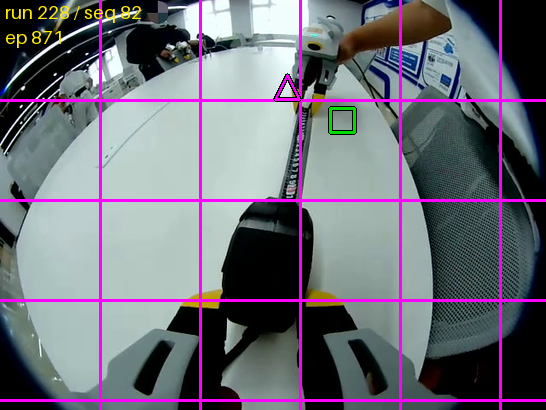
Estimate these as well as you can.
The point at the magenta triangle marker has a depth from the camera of 41 centimeters.
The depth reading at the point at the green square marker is 31 centimeters.
